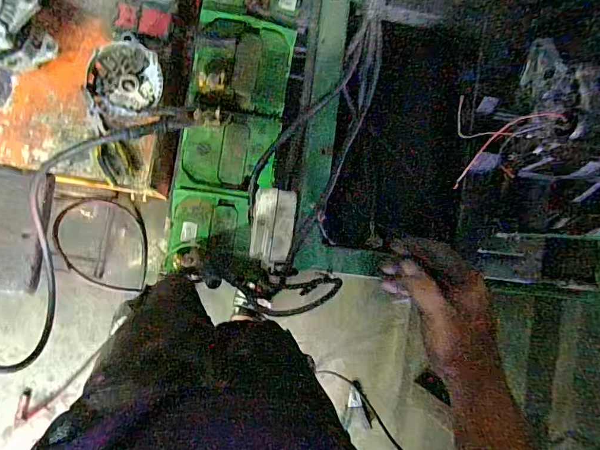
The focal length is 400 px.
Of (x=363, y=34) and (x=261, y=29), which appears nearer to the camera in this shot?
(x=363, y=34)

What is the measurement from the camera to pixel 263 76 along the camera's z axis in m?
0.717

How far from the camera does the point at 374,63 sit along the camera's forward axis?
22.76 inches

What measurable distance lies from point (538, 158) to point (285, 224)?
0.319 metres

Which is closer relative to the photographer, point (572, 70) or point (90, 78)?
point (572, 70)

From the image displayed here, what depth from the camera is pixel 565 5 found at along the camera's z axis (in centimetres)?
49.1

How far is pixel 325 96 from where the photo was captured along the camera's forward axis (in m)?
0.572

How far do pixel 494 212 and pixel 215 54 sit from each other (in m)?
0.499

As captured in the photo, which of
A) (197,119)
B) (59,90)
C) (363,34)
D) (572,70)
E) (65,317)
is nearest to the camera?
(572,70)

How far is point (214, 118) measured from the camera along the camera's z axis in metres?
0.678

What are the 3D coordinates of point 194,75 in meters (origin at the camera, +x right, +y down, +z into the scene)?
(-0.181, -0.257, 0.683)

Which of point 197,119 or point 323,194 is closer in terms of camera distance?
point 323,194

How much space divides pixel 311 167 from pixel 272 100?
22.7 cm

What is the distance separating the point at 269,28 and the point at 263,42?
0.083 ft

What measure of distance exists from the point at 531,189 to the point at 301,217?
293mm

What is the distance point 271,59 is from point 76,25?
0.385m

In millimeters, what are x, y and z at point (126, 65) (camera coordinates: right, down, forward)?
(-323, -295, 730)

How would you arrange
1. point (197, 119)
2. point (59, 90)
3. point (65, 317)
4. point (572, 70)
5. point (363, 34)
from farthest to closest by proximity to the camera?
point (65, 317)
point (59, 90)
point (197, 119)
point (363, 34)
point (572, 70)

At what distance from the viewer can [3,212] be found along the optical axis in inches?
28.87

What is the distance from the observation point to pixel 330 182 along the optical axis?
0.553m

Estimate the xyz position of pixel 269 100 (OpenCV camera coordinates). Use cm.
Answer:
(-5.5, -22.3, 72.2)

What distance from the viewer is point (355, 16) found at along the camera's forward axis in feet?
1.868

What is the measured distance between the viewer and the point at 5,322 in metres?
1.142
